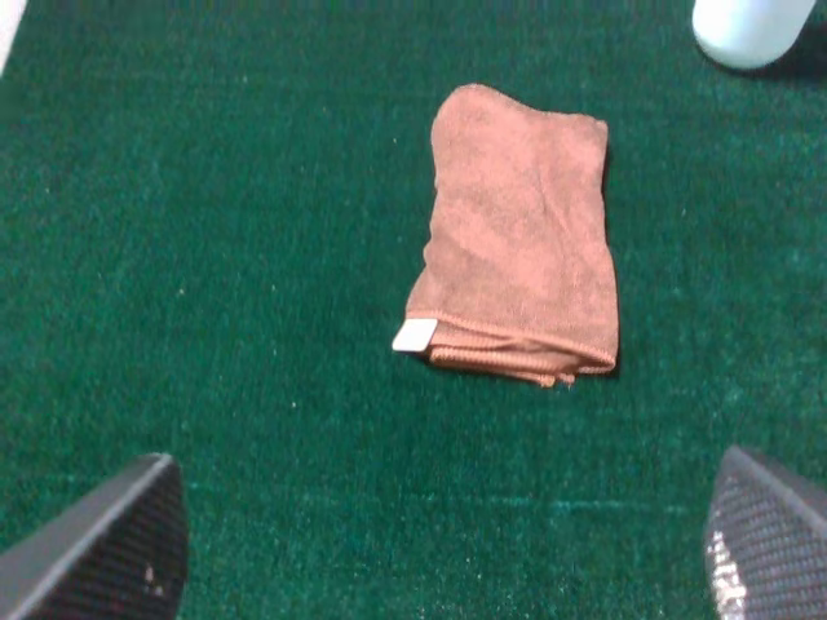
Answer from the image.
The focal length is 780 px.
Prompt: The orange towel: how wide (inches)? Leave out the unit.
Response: 4.0

